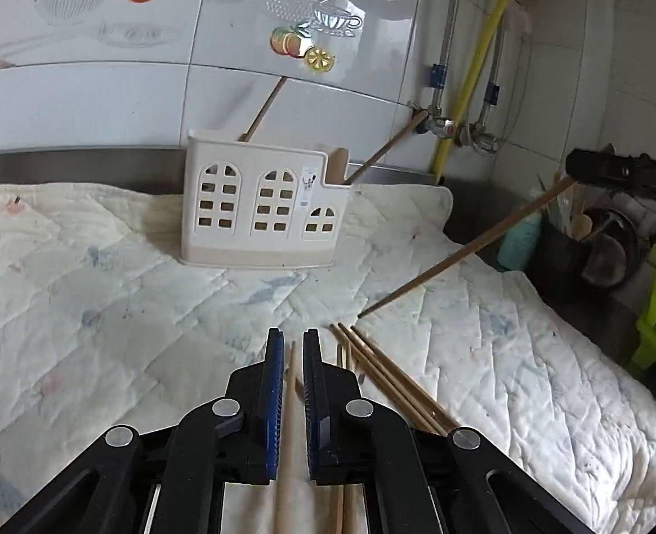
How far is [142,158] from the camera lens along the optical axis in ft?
1.193

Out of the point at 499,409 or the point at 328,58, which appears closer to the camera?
the point at 499,409

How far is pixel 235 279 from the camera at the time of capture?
0.365m

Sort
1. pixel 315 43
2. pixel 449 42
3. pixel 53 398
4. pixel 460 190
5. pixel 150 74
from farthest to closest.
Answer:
pixel 460 190 → pixel 449 42 → pixel 315 43 → pixel 150 74 → pixel 53 398

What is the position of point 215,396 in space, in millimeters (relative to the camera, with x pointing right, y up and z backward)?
(-77, -92, -224)

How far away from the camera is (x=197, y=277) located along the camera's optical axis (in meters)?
0.350

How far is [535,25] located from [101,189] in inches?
34.83

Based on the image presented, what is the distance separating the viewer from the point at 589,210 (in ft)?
1.982

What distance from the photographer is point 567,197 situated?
53.8 centimetres

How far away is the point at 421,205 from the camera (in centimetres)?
60.5

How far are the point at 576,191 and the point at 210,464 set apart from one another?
738mm

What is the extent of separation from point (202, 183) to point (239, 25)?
22.2 centimetres

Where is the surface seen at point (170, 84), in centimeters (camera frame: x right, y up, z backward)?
(-19.0, 22.4, -35.2)

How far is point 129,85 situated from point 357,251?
15.09 inches

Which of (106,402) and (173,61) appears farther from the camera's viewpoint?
(173,61)

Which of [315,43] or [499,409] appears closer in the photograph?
[499,409]

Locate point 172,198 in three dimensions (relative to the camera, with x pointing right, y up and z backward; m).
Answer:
(-0.182, 0.080, -0.373)

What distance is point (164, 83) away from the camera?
0.347 meters

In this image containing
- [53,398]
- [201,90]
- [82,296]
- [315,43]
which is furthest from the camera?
[315,43]

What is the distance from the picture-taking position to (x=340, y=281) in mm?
415

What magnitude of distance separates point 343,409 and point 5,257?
41.4cm

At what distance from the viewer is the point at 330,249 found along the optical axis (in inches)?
17.15

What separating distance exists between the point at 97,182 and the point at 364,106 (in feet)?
1.306
